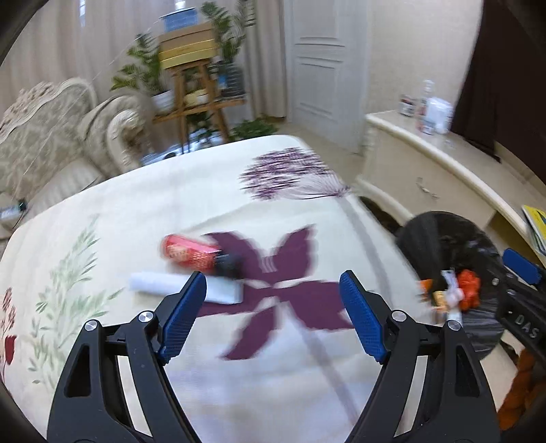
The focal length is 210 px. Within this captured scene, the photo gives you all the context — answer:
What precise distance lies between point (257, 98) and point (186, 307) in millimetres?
2118

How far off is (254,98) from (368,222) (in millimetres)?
2007

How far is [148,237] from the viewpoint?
0.637 ft

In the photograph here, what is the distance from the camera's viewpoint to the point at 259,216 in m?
0.21

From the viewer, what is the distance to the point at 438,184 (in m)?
0.62

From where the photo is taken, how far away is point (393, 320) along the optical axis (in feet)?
0.22

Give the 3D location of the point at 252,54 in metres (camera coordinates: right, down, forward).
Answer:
(-0.192, -1.500, 1.461)

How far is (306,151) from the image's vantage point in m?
0.30

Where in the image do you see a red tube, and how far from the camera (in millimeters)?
(192, 254), 155 millimeters

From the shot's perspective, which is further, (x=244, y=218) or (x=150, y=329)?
(x=244, y=218)

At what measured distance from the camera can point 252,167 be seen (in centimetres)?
26.9

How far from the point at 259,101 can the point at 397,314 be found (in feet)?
7.05

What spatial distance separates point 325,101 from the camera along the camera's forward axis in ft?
4.97

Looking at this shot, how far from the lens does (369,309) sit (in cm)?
7.9

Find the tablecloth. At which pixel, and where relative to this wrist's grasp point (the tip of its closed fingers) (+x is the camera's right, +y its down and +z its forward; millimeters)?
(143, 211), offset (-159, -45, 92)

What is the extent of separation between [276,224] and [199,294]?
10.9 cm

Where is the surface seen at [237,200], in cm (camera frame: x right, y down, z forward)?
(-3.9, -2.1, 22.4)

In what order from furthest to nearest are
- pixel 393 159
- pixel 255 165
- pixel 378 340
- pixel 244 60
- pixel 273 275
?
1. pixel 244 60
2. pixel 393 159
3. pixel 255 165
4. pixel 273 275
5. pixel 378 340

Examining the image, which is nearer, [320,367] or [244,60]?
[320,367]
